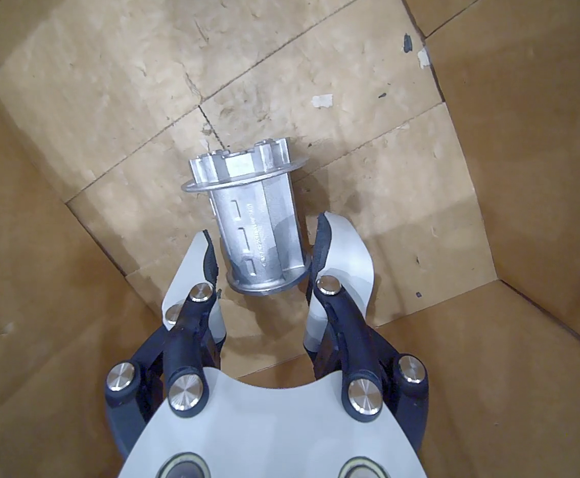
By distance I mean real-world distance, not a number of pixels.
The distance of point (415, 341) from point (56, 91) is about 10.0 inches.
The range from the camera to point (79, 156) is 5.5 inches.
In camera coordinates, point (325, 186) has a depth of 5.5 inches.
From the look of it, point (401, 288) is 6.4 inches from the camera.
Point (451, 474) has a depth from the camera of 3.7 inches.
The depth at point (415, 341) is 5.9 inches.
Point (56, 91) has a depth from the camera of 5.0 inches.
